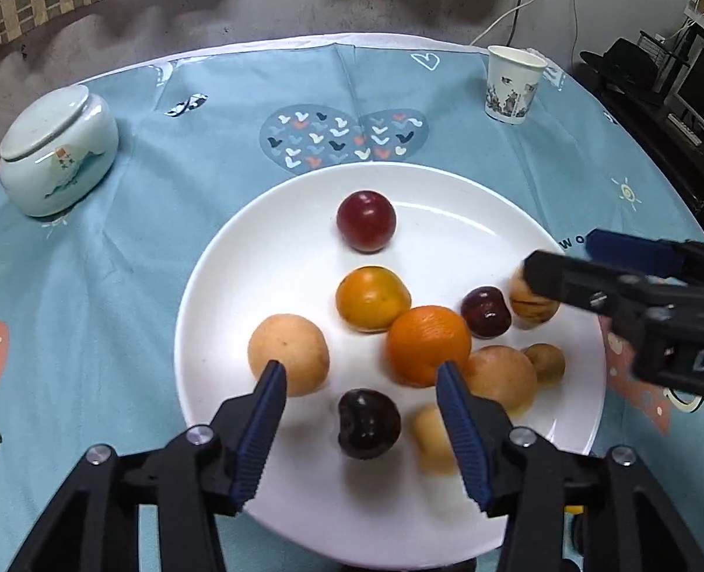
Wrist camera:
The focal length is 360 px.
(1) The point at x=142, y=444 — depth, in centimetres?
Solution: 16.6
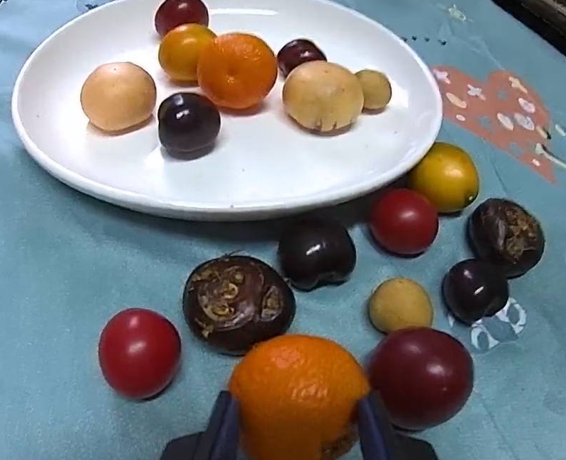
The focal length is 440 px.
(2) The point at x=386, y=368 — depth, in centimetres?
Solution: 14.0
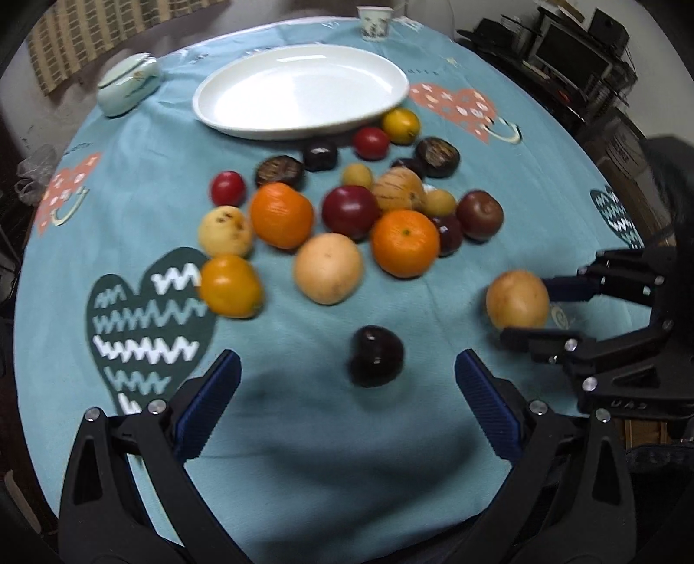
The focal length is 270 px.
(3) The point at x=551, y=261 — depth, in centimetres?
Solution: 19.9
